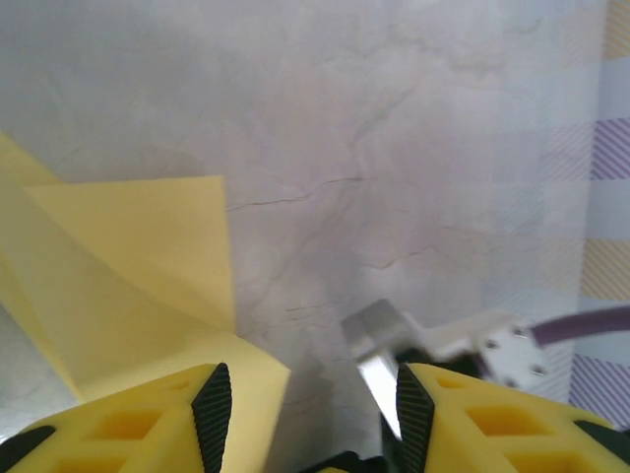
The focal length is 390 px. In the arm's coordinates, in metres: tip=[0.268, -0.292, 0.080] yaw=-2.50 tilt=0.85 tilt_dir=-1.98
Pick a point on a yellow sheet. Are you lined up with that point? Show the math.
Yellow sheet: pixel (116, 281)
Spot straight below the gripper: (185, 328)
Error right in the image ≈ -0.023 m
Error up in the image ≈ 0.020 m
Image right, in the arm's axes = (cos(yaw), sin(yaw)) = (cos(-2.50), sin(-2.50)) = (-0.801, -0.598)
Image up, in the arm's axes = (-sin(yaw), cos(yaw)) = (0.598, -0.801)
Move = error right · image right + error up · image up = -0.023 · (-0.801, -0.598) + 0.020 · (0.598, -0.801) = (0.030, -0.002) m
Goal = tip + move = (0.268, -0.292) + (0.030, -0.002) = (0.298, -0.294) m
Length of the move = √(0.030² + (-0.002)²) = 0.030 m
Lined up (within 0.02 m)? 0.030 ≥ 0.02, so no
